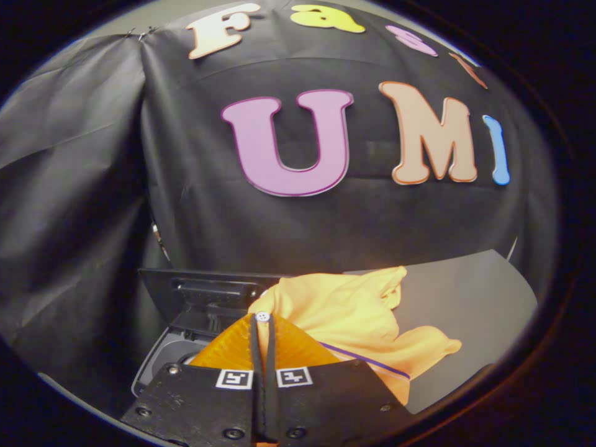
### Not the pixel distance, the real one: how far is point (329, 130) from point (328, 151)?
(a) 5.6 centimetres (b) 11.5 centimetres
a

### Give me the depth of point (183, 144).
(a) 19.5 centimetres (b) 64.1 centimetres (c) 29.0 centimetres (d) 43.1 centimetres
d

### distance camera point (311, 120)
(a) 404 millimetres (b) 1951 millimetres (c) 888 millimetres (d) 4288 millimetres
a

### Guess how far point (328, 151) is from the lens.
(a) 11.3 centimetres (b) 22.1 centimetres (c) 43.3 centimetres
c

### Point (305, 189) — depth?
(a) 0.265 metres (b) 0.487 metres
b

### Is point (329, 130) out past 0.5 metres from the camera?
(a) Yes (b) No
b

